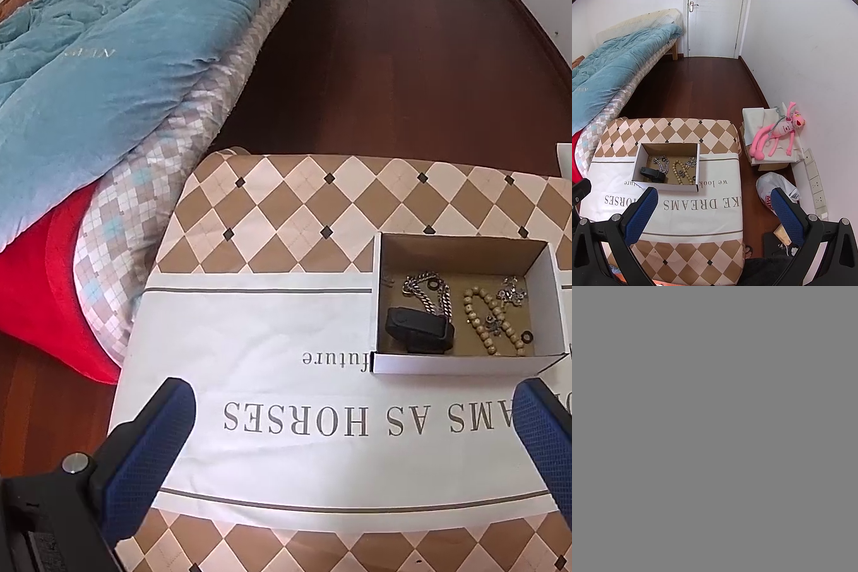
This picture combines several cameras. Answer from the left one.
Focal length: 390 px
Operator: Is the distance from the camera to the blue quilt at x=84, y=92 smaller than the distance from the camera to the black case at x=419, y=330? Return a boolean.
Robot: False
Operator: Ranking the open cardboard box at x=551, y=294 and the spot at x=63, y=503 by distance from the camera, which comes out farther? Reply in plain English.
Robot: Checking the open cardboard box at x=551, y=294 against the spot at x=63, y=503, the farther from the camera turns out to be the open cardboard box at x=551, y=294.
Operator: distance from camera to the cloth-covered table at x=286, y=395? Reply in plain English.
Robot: The cloth-covered table at x=286, y=395 lies at roughly 37.6cm from the camera.
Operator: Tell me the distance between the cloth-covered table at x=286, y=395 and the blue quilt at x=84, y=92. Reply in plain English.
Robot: The actual distance between the cloth-covered table at x=286, y=395 and the blue quilt at x=84, y=92 is close to 47.8cm.
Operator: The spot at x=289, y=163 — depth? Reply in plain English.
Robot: Looking through the camera, the spot at x=289, y=163 is about 51.2cm away.
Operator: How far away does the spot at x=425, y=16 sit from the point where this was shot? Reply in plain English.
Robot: Seen from the camera, the spot at x=425, y=16 lies at a depth of 148.9cm.
